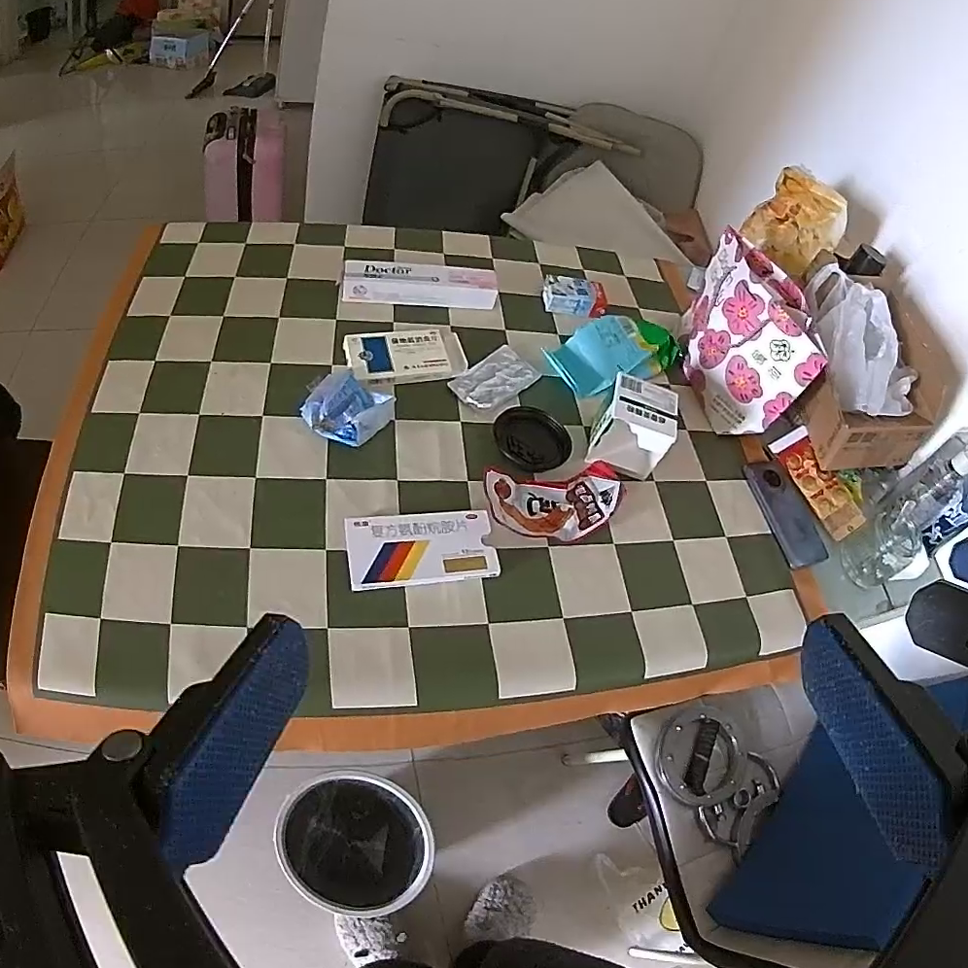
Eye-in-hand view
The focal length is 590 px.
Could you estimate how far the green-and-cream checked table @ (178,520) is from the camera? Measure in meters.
Relative to the camera, the green-and-cream checked table @ (178,520) sits at a depth of 0.505 m.

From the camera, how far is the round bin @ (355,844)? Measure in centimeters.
The estimated depth of the round bin @ (355,844) from the camera is 88.9 cm.

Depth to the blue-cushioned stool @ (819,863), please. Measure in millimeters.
Along the camera's viewing axis, the blue-cushioned stool @ (819,863) is 608 mm out.

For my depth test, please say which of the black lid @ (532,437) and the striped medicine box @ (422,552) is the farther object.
Depth comparison of the black lid @ (532,437) and the striped medicine box @ (422,552): the farther is the black lid.

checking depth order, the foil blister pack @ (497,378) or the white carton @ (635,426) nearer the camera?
Looking at the foil blister pack @ (497,378) and the white carton @ (635,426), what sits nearer the lens is the white carton.

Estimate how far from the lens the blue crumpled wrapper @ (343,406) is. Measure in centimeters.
The distance from the camera to the blue crumpled wrapper @ (343,406) is 62.5 cm.

